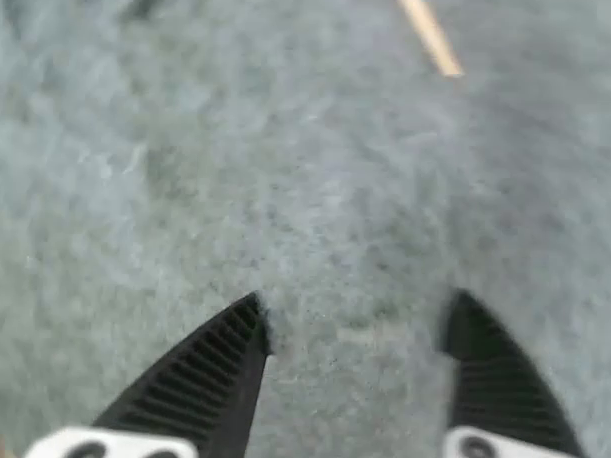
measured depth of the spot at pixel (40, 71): 17.2 centimetres
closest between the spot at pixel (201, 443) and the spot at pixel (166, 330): the spot at pixel (201, 443)
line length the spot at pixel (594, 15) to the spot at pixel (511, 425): 20.7 centimetres
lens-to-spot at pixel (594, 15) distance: 20.3 centimetres
